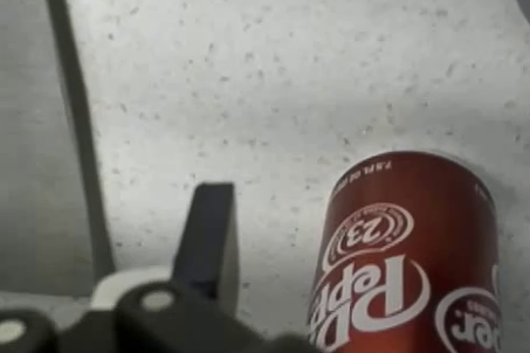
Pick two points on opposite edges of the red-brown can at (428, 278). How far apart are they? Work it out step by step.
Actual size ~ 5.3 cm
Opposite edges: (315, 278), (496, 278)
Size in pixels = 496 - 315 = 181 px
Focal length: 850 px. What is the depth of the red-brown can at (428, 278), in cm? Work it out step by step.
Distance = focal length * actual size / size in pixels = 850 * 5.3 / 181 = 24.9 cm
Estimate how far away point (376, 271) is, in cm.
23.7
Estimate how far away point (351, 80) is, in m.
0.27
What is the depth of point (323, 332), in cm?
23.3
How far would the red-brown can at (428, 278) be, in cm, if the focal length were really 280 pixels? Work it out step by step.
Distance = focal length * actual size / size in pixels = 280 * 5.3 / 181 = 8.2 cm
